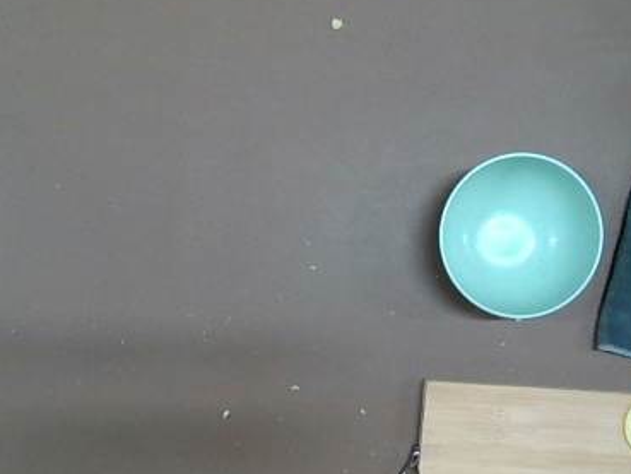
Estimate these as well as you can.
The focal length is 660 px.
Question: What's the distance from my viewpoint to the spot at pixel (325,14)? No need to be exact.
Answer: The distance from the camera to the spot at pixel (325,14) is 59 cm.

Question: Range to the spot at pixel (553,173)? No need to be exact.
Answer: From the viewpoint of this photo, the spot at pixel (553,173) is 54 cm away.

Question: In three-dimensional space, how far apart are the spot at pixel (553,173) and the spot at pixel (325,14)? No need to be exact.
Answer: Straight-line distance, the spot at pixel (553,173) to the spot at pixel (325,14): 24 cm.

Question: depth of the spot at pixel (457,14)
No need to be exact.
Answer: The range from the camera to the spot at pixel (457,14) is 59 cm.

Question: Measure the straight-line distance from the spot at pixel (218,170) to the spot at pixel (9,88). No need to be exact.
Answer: The segment joining the spot at pixel (218,170) and the spot at pixel (9,88) has a length of 20 cm.

